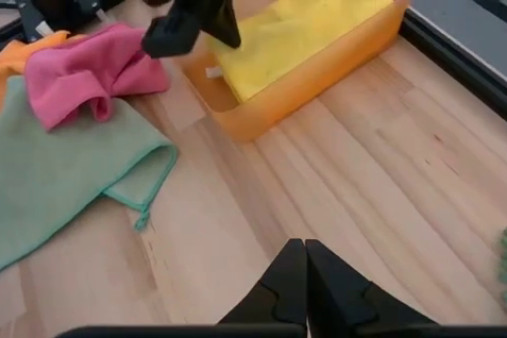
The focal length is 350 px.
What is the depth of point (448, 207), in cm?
32.2
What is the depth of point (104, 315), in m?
0.344
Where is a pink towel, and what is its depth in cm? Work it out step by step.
Location: (98, 68)
Opposite edges: (81, 38), (109, 118)
Size in the image = √((109 − 81)² + (118 − 38)²) = 85 px
Physical size ≈ 10.3 cm
Distance = focal length × physical size ÷ size in the image = 350 × 10.3 ÷ 85 = 42.4 cm
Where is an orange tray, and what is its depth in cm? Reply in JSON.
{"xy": [247, 118], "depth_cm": 37.4}
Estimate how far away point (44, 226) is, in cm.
39.5
